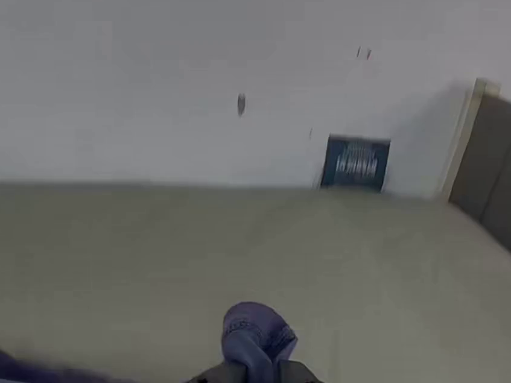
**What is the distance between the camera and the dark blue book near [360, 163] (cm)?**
85.7 cm

